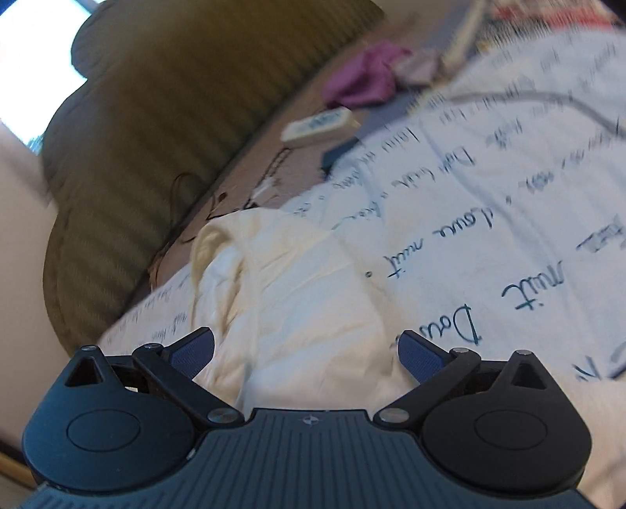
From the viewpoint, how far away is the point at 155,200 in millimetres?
748

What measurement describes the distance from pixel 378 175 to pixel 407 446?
23.9 cm

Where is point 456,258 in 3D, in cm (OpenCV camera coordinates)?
(9.0, -0.2, 16.6)

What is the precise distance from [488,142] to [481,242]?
0.10 m

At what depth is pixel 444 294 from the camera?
159mm

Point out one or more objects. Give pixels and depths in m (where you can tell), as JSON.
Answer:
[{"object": "white remote", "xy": [319, 123], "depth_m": 0.503}, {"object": "dark cable", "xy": [547, 98]}]

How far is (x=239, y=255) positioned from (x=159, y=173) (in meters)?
0.67

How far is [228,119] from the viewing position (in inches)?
33.03

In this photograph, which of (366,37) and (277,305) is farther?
(366,37)

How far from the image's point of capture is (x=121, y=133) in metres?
0.64

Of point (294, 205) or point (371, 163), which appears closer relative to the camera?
point (371, 163)

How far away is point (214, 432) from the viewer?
50 millimetres

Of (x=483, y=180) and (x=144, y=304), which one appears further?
(x=144, y=304)

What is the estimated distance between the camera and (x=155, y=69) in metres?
0.65

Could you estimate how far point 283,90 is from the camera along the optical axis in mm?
937

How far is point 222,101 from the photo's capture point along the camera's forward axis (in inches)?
31.88

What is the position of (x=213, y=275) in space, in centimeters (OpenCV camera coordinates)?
(-8.6, 1.2, 24.7)

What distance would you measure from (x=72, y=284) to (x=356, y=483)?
90.4 centimetres
